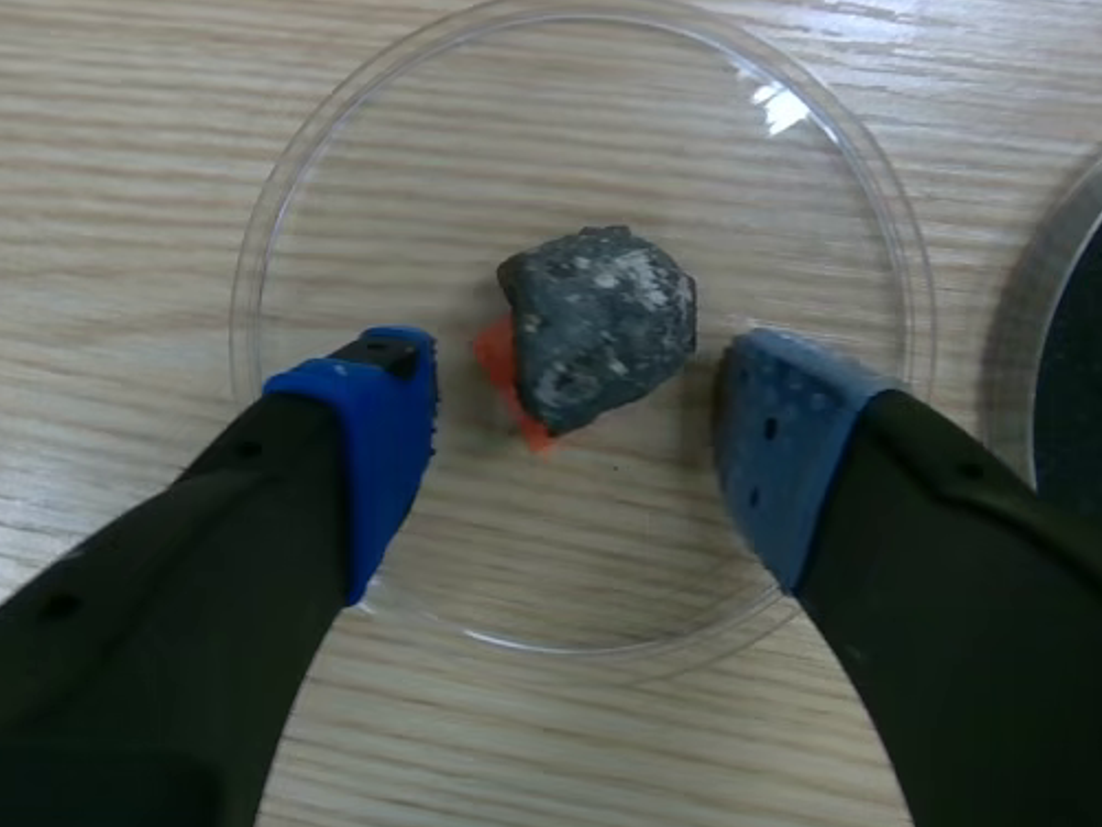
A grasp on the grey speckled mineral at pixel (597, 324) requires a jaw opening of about 0.8in.
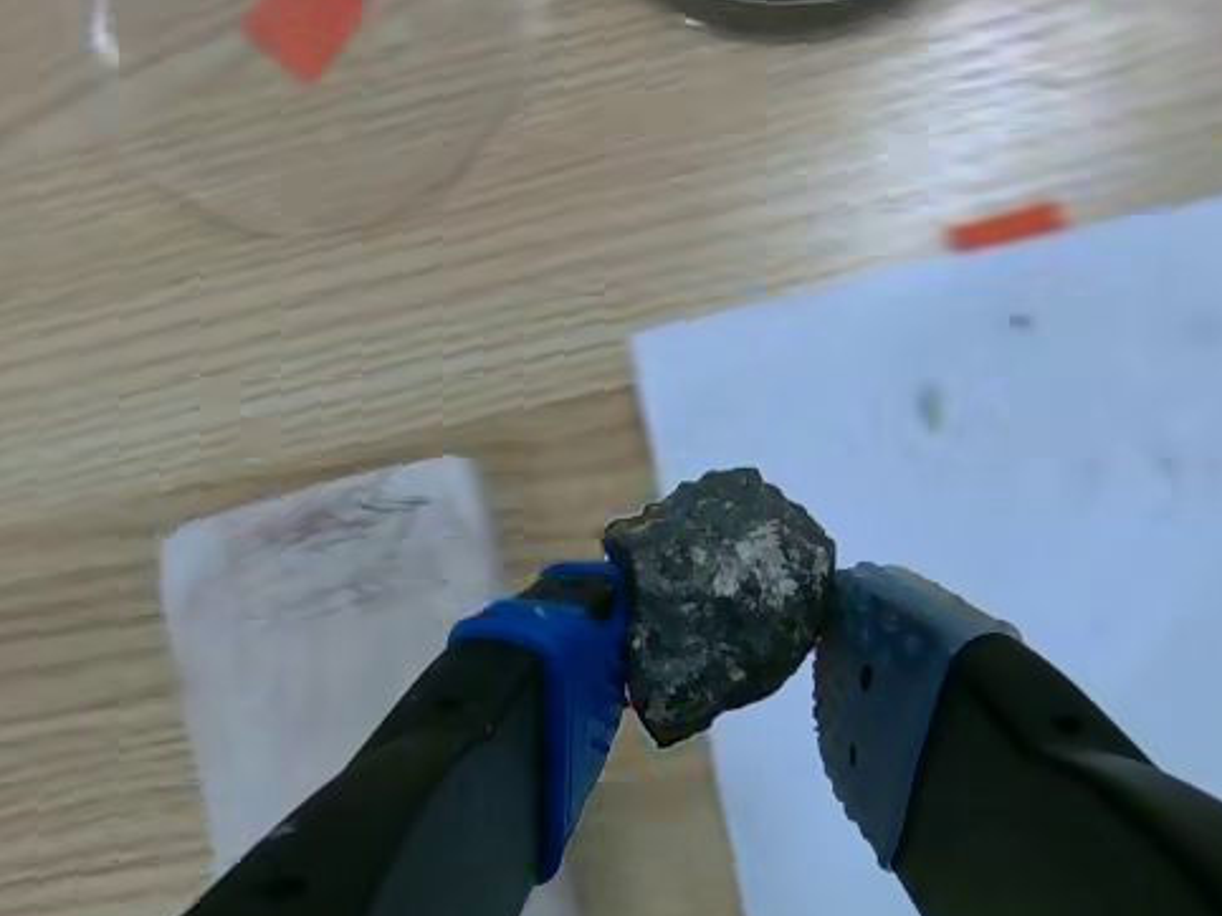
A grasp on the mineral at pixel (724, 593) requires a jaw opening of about 1.1in.
